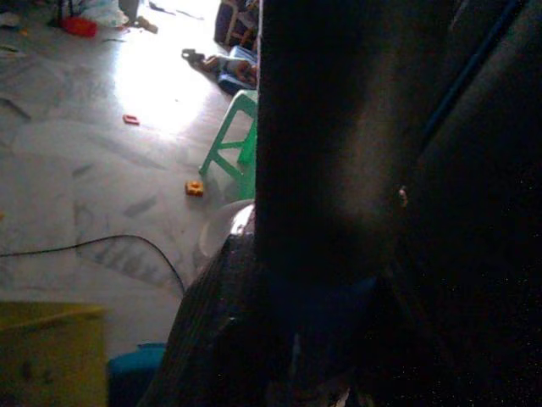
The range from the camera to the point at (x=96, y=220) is 42 inches.
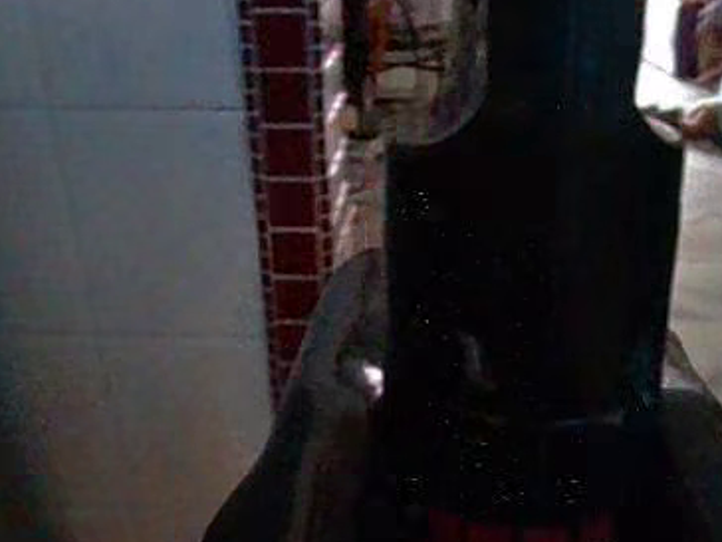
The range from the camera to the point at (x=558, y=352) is 2 inches.
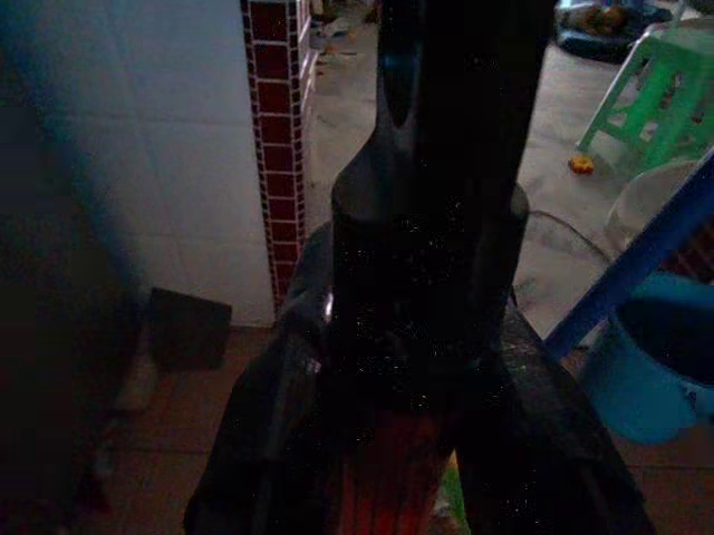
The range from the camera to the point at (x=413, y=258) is 2 inches.
